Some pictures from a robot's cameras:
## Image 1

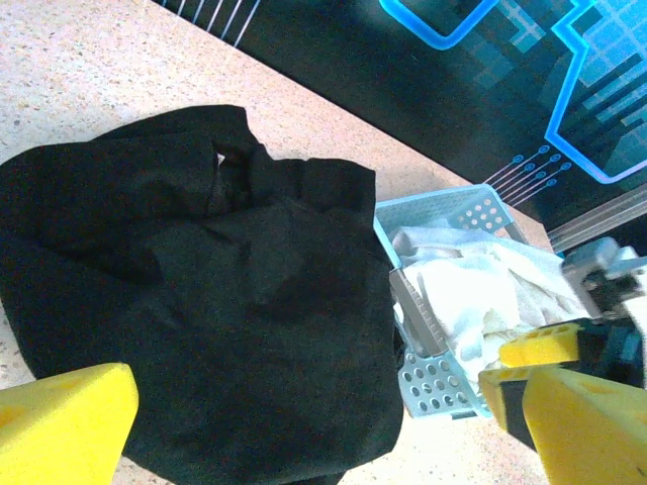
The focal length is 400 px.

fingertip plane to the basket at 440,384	18.2 cm.
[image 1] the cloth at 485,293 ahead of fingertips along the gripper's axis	20.6 cm.
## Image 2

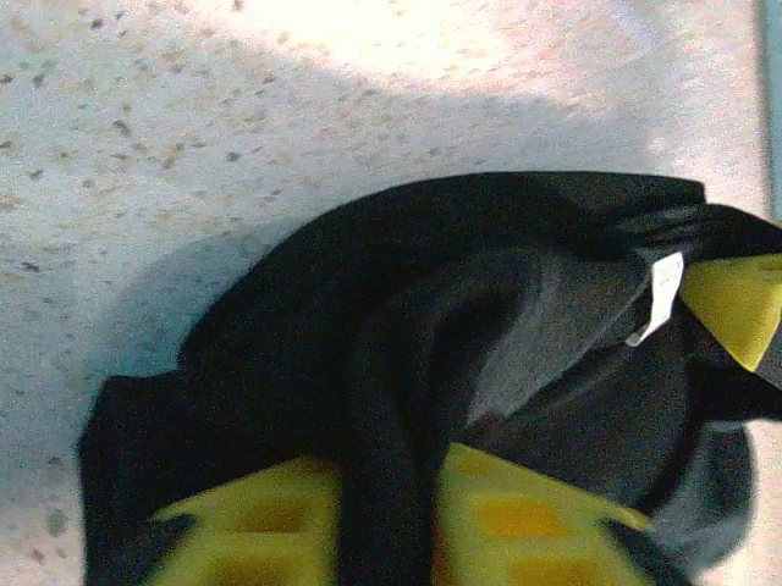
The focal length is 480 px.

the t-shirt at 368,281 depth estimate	11.0 cm.
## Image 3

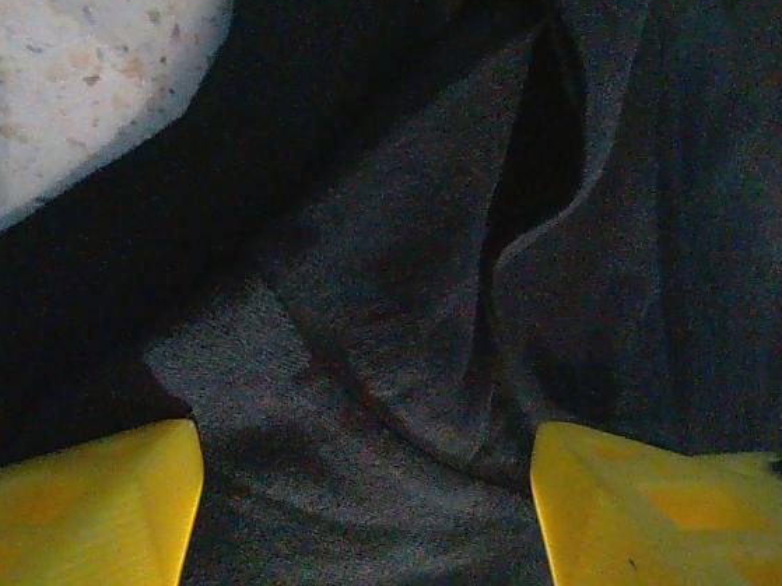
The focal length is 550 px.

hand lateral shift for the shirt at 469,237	2.1 cm right.
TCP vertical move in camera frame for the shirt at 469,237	Up.
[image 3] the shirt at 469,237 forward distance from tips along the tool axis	3.5 cm.
